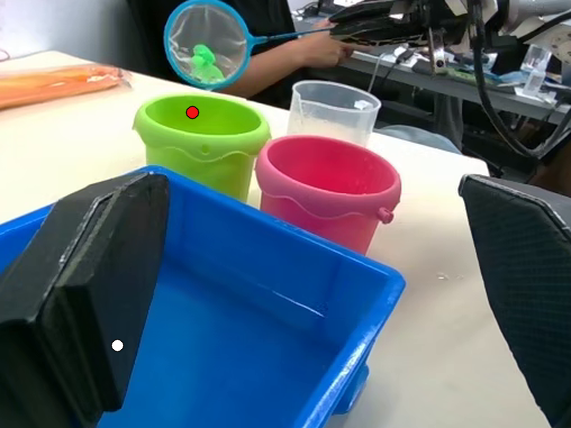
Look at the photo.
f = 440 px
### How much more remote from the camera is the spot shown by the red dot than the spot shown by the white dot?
That's about 35.1 cm.

